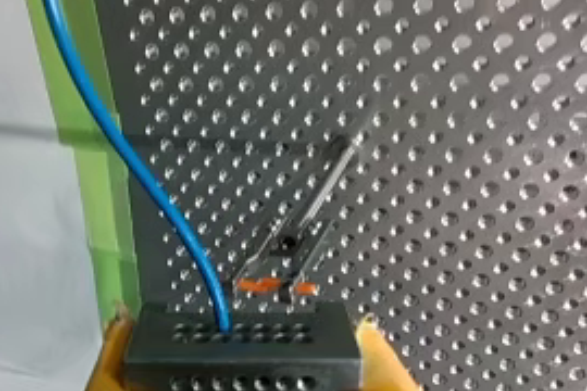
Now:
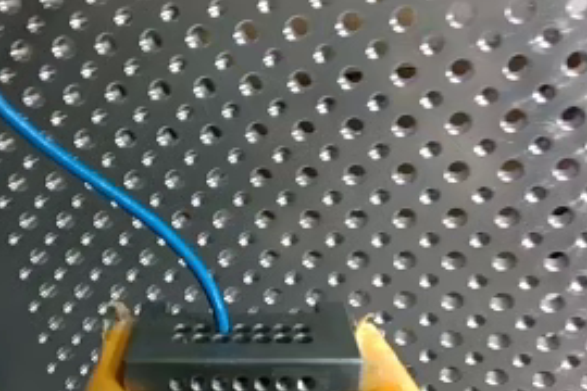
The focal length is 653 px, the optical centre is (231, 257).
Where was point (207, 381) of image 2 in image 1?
moved
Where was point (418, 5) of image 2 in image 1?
[453, 272]
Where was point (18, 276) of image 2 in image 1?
hidden
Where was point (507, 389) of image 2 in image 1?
out of view
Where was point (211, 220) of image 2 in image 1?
hidden
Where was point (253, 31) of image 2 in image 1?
[351, 267]
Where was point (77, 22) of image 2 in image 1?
[243, 245]
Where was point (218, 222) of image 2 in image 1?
hidden
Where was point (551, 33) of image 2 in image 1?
[533, 298]
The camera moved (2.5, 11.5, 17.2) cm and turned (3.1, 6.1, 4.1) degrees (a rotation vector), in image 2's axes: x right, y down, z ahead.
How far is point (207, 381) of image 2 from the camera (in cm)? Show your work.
Match in image 1: it moved, so can't triangulate
Estimated depth ~ 11.3 cm
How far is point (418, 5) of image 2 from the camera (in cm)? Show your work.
Match in image 1: (453, 272)
Lens distortion: small
Corrected for the turn = (453, 272) rotated by (-3.1, -6.1, -4.1) degrees = (380, 293)
Disparity in y = 293 - 5 = 288 px
Pixels from centre = 293 - 257 = 36 px
Depth = (focal length * move down - pixels from centre * move ahead) / disparity = (653 * 11.5 - 36 * 17.2) / 288 = (7509.5 - 619.2) / 288 = 6890.3 / 288 = 23.9 cm
